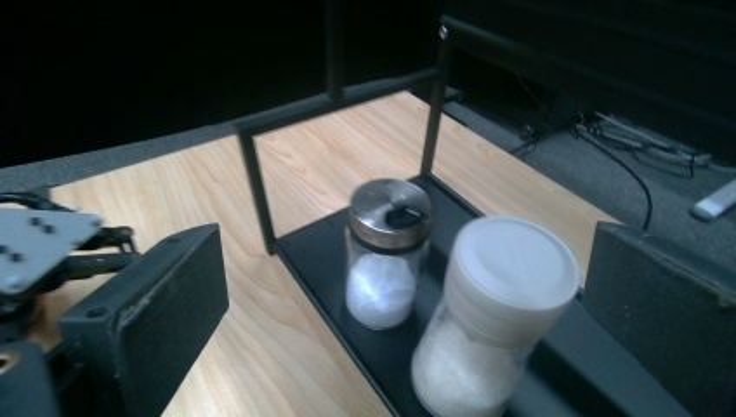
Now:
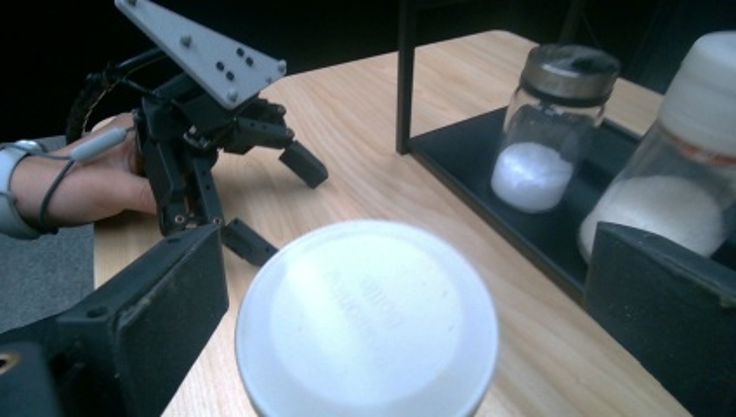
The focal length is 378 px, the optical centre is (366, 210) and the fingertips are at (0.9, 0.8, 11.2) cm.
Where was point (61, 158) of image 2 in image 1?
out of view
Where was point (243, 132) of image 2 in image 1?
[77, 274]
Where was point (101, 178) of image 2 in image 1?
out of view
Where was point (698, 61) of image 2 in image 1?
[458, 270]
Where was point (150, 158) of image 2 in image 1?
out of view
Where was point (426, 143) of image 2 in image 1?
[290, 245]
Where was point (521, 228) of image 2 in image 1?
[364, 356]
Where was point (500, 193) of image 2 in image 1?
[351, 311]
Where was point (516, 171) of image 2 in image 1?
[364, 290]
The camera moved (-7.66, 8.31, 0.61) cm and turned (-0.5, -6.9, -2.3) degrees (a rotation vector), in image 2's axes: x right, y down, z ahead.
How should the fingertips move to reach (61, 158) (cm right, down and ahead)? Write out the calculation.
In image 1: out of view, so can't triangulate
Estimated depth ≈ 22.8 cm
Right of the camera ≈ -18.6 cm
Down from the camera ≈ -3.1 cm
Offset = (right, down, depth) - fingertips = (-18.6, -3.1, 22.8) - (0.9, 0.8, 11.2) = (-19.5, -3.9, 11.6) cm
Between the fingers? no
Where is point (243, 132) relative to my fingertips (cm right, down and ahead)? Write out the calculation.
In image 1: (77, 274)
Lens distortion: small
Without the rotation = (77, 274) rotated by (0.5, 6.9, 2.3) degrees = (142, 256)
Disparity in y = 256 - 132 = 124 px
Pixels from centre = 256 - 210 = 46 px
Depth = (focal length × move down - pixels from centre × move ahead) / disparity = (378 × 8.31 - 46 × 0.61) / 124 = (3141.18 - 28.06) / 124 = 3113.12 / 124 = 25.1 cm
Right of the camera = (x - centre x) × depth / focal length = (243 - 366) × 25.1 / 378 = -8.2 cm
Down from the camera = (y - centre y) × depth / focal length = (132 - 210) × 25.1 / 378 = -5.2 cm
Offset = (right, down, depth) - fingertips = (-8.2, -5.2, 25.1) - (0.9, 0.8, 11.2) = (-9.1, -6.0, 13.9) cm
Between the fingers? no
